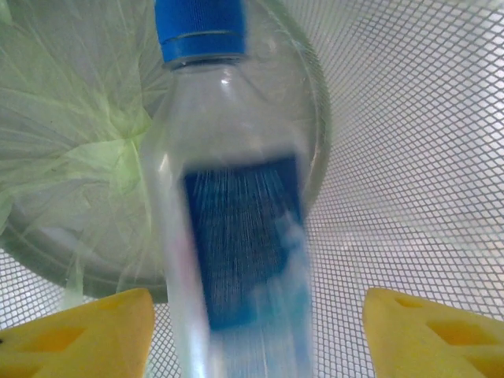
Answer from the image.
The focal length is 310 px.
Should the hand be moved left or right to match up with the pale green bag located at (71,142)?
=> Left
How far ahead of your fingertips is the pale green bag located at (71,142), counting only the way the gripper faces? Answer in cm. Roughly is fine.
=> Around 10 centimeters
